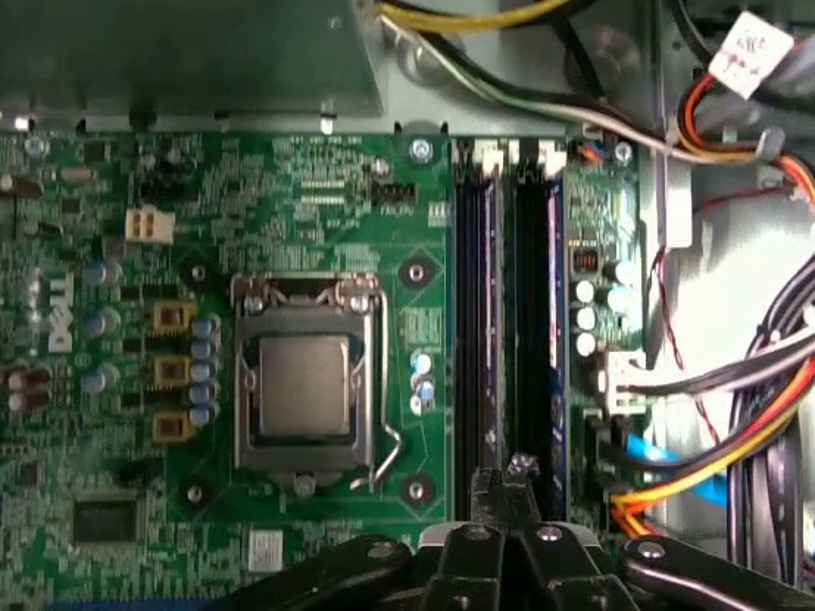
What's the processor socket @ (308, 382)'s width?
30 mm or so.
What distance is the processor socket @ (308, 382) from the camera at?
It's 195 mm away.
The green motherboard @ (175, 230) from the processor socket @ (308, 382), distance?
I get 70 mm.
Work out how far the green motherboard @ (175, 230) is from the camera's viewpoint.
201 mm or so.
